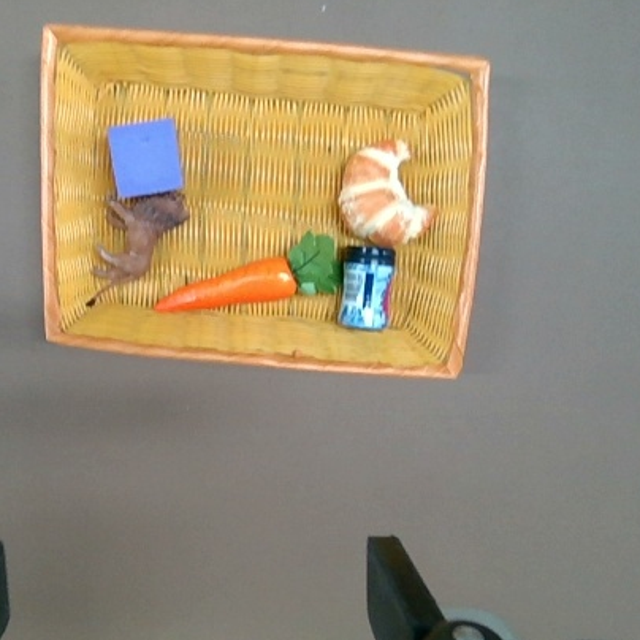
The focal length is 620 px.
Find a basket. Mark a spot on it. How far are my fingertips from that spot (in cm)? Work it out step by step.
Where the fingertips would meet: at (189, 547), depth ≈ 16.4 cm
Basket: at (270, 114), depth ≈ 59.2 cm
Ahead = object depth − fingertip depth = 59.2 − 16.4 = 42.8 cm
Right of the fingertips ≈ 4.9 cm
Down from the fingertips ≈ -26.2 cm
Total distance = √(ahead² + right² + down²) = √(42.8² + 4.9² + (-26.2)²) = 50.4 cm
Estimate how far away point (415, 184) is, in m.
0.593
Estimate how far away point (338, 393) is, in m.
0.630
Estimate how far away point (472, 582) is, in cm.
65.5
